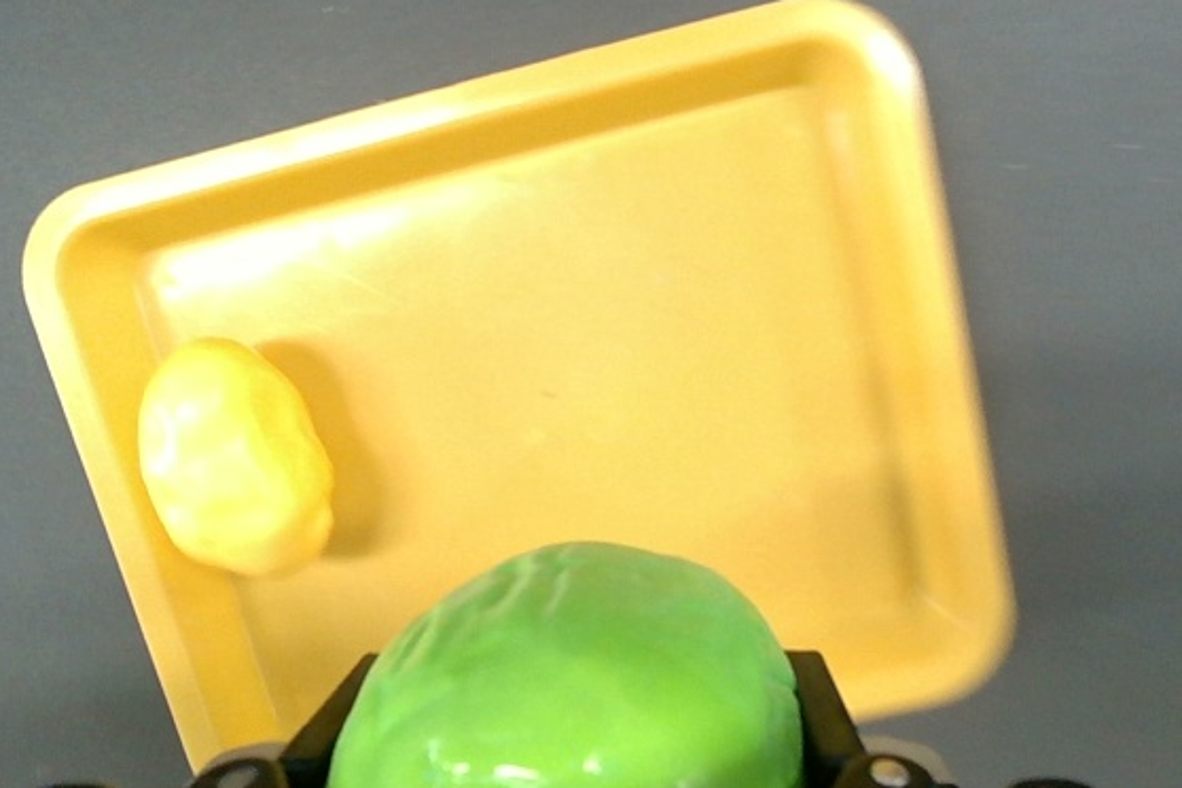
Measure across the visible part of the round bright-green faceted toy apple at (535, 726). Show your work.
Actual size ≈ 6.7 cm
Endpoints: (346, 726), (801, 726)
Size in pixels = 801 - 346 = 455 px
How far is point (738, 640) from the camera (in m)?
0.131
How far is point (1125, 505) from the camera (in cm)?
33.1
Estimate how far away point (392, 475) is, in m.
0.331
